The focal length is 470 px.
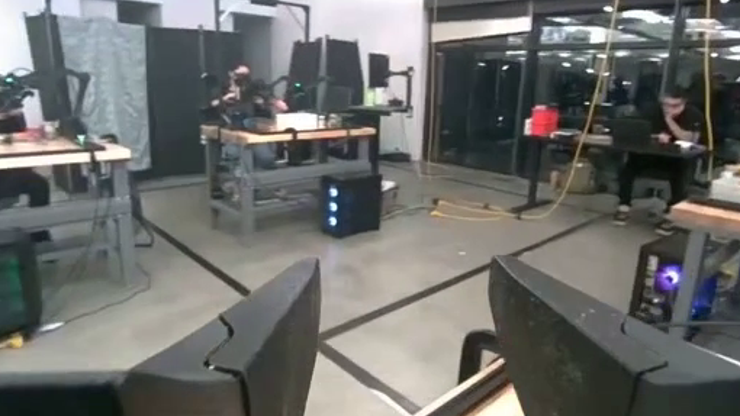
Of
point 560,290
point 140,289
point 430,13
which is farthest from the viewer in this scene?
point 430,13

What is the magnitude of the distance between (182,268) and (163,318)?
682 mm

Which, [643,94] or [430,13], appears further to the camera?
[430,13]

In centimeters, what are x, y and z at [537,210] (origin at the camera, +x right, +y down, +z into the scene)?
(169.8, 2.7, 476.5)

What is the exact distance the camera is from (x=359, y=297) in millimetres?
2855

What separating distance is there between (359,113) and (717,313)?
296.3cm

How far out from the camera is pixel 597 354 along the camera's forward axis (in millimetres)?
67

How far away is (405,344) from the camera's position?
2384 millimetres

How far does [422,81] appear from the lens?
19.089ft

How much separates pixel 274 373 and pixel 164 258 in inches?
142.25

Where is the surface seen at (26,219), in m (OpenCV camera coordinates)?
(-1.884, 0.063, 2.556)

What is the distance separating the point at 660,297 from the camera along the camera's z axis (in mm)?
2258

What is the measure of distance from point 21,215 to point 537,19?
4.836m

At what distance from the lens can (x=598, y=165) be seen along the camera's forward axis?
459.1 cm

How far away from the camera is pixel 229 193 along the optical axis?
402.5 cm

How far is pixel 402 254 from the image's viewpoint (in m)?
3.565

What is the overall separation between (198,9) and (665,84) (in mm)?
4443

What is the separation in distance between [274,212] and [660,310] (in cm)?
322.8

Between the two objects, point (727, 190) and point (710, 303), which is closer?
point (727, 190)

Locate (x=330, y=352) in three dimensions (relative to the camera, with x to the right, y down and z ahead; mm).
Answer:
(-193, 698, 2285)

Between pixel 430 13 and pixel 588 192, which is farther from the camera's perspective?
pixel 430 13

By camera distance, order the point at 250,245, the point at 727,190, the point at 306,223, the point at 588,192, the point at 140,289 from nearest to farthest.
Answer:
the point at 727,190 < the point at 140,289 < the point at 250,245 < the point at 306,223 < the point at 588,192

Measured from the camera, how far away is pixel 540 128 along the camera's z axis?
14.221ft
